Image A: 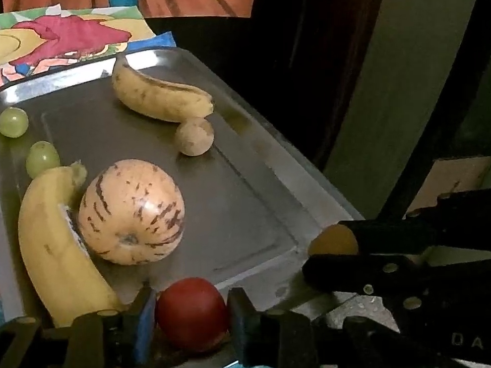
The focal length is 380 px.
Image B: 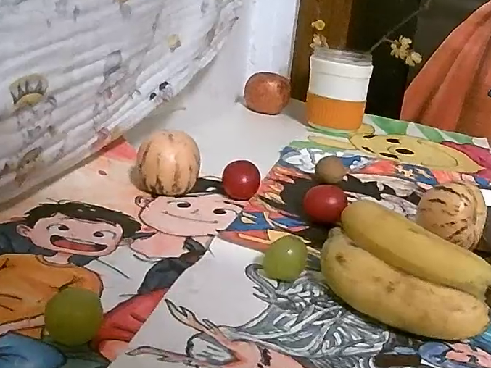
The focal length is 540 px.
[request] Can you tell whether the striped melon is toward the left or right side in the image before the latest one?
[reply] left
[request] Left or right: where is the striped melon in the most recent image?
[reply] left
